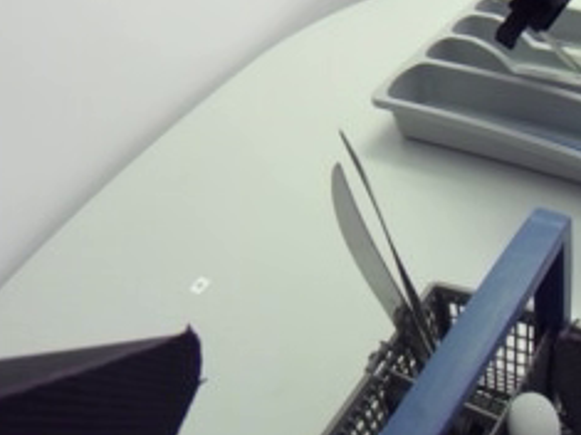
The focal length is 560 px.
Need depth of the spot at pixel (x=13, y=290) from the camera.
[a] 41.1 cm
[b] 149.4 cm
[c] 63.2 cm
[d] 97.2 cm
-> c
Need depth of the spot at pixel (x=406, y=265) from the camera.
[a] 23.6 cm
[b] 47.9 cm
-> b
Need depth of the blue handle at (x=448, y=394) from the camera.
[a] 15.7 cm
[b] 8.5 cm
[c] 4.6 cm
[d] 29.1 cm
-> a
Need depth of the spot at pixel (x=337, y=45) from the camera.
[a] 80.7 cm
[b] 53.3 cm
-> a
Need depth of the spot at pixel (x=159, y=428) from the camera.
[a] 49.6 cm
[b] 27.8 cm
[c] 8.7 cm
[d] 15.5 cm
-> c
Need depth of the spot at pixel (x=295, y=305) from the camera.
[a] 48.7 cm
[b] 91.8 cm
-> a
